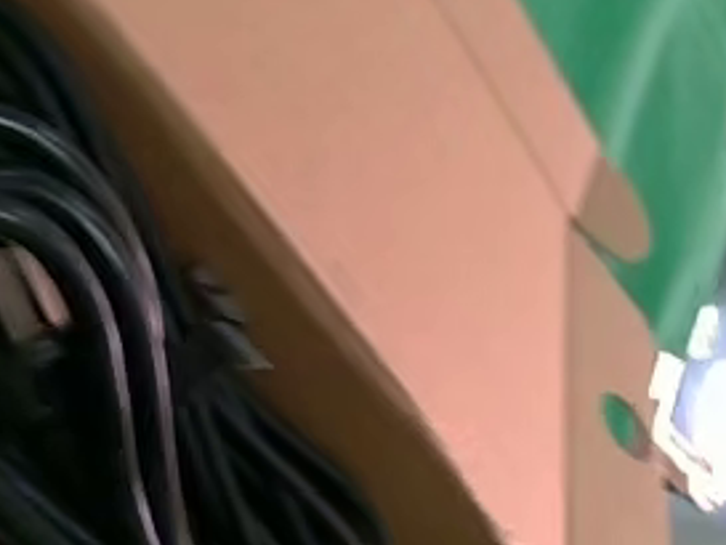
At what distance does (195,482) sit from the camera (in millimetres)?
241

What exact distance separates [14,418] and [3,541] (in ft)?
0.071

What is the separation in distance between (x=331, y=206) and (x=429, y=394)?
54mm

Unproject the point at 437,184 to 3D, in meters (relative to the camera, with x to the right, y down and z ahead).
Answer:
(0.021, -0.026, 0.319)

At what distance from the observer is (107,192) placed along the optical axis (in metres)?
0.187

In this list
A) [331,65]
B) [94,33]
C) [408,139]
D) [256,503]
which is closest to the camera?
[94,33]

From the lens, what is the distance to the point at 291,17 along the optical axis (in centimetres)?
27.3

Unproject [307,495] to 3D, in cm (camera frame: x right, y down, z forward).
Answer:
(-1.4, 5.4, 25.3)

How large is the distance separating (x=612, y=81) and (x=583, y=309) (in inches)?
5.34

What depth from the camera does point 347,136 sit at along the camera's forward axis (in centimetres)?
27.7

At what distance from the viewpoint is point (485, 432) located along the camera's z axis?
286 mm

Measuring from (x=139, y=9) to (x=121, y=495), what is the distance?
9.9cm

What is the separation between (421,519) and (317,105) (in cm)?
11.3

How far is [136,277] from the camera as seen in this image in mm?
182

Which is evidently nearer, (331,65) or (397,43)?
(331,65)

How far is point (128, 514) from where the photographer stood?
0.183 meters

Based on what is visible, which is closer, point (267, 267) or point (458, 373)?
point (267, 267)

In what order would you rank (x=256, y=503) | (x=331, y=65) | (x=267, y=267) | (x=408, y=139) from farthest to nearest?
(x=408, y=139)
(x=331, y=65)
(x=256, y=503)
(x=267, y=267)

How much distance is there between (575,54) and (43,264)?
328 mm

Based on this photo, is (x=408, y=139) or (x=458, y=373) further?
(x=408, y=139)

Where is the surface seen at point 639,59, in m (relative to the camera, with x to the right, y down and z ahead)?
(0.124, -0.097, 0.498)

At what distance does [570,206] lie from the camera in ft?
1.388

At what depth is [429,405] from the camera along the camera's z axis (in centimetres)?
26.4
